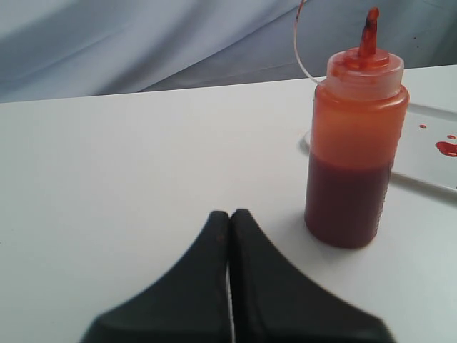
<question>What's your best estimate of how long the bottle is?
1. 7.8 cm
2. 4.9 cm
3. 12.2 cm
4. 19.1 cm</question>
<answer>4.</answer>
